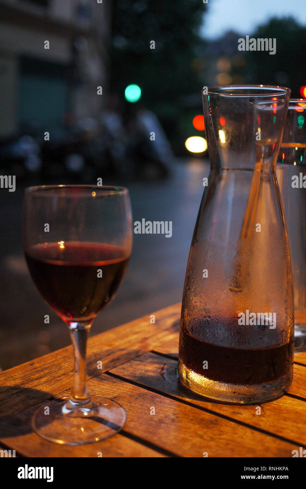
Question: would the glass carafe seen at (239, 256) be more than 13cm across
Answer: No.

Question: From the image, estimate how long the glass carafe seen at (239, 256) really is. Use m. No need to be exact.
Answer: ~0.21m.

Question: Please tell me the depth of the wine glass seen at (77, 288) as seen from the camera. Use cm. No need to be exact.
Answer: ~47cm.

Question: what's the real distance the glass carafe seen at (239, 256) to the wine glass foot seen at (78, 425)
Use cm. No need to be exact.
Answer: ~15cm.

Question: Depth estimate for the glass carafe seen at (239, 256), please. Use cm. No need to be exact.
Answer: ~51cm.

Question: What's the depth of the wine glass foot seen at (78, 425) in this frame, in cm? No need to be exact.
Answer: ~48cm.

